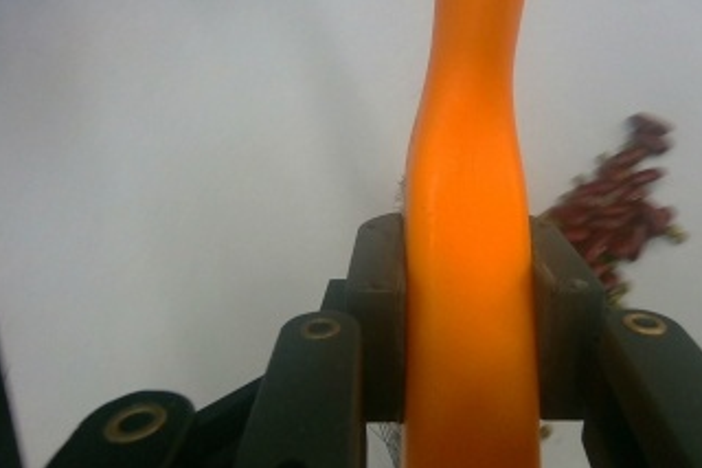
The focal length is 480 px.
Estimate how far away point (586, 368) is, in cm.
7.6
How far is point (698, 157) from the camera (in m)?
0.20
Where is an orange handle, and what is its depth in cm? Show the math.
Location: (472, 376)
Endpoints: (406, 259), (529, 259)
Span in the image = 529 - 406 = 123 px
Actual span: about 1.9 cm
Depth = focal length * actual span / span in the image = 480 * 1.9 / 123 = 7.4 cm
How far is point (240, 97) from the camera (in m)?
0.23
